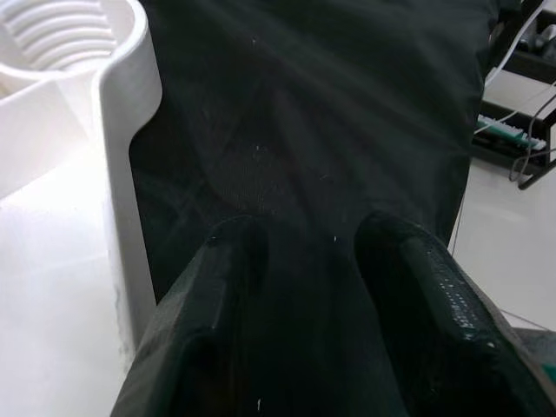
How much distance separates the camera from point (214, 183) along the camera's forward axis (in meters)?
0.126

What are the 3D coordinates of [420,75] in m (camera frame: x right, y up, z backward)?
(0.066, 0.062, -0.165)

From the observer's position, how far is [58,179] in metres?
0.121

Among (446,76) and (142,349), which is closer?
(142,349)

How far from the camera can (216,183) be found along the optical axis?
126 mm

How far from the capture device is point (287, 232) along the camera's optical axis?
119mm

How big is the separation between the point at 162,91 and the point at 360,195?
0.086m

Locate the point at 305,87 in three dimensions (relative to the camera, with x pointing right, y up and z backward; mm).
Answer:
(11, 51, -153)

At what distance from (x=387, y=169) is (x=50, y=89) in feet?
0.382

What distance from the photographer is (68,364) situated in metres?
0.097

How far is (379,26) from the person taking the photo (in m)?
0.177

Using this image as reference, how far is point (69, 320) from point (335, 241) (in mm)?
85

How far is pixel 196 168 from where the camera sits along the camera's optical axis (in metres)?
0.127

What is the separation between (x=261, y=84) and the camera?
15.0 cm

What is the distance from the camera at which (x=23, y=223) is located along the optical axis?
114 millimetres

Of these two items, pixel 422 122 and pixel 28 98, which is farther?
pixel 422 122

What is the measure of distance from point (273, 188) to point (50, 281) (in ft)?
0.251

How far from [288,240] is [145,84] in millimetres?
70

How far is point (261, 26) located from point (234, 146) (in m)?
0.071

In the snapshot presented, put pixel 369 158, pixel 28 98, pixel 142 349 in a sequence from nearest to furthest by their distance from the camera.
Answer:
pixel 142 349 < pixel 28 98 < pixel 369 158

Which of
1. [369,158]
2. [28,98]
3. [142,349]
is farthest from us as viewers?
[369,158]

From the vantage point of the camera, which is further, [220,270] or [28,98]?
[28,98]

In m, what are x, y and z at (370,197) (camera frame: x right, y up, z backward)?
(0.034, 0.003, -0.131)
